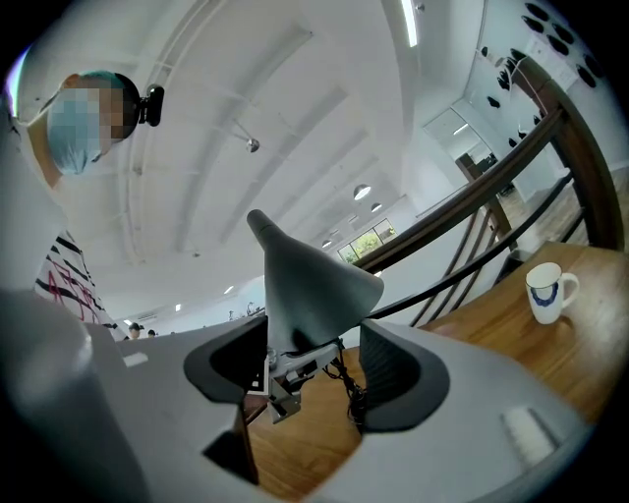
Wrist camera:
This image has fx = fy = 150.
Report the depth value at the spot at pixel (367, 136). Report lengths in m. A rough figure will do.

~3.8 m

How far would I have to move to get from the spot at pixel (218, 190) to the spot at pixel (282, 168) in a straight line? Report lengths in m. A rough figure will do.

~1.7 m

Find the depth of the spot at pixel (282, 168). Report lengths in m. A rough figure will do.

~3.7 m

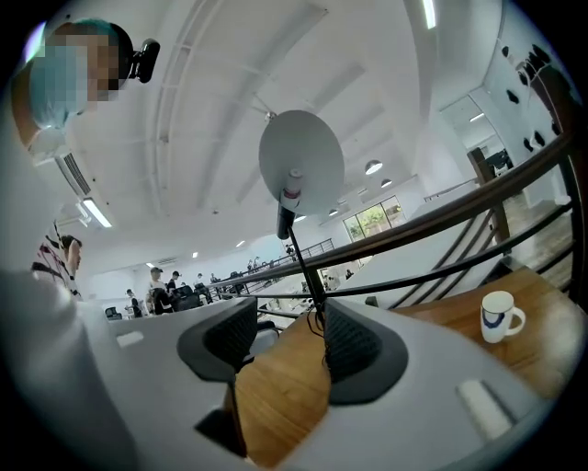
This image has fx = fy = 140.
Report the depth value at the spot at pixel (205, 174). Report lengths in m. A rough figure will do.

~3.4 m

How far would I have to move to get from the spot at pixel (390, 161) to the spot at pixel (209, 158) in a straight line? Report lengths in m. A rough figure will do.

~7.0 m

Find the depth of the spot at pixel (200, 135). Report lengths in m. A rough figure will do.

~2.3 m

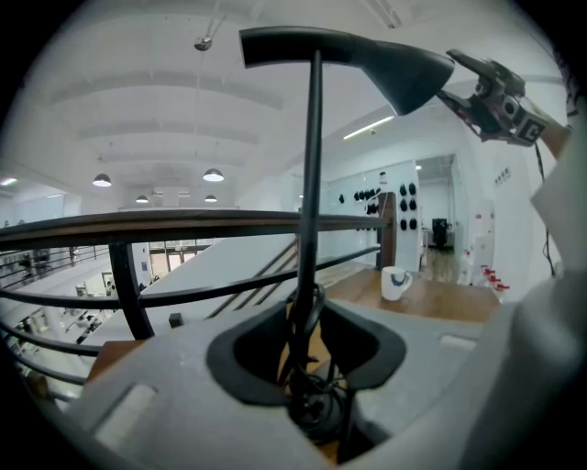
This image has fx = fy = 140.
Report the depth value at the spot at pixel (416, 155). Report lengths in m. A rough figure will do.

~2.3 m

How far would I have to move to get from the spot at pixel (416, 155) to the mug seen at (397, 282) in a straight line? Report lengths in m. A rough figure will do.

~3.7 m

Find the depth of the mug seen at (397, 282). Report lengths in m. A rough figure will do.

~0.4 m

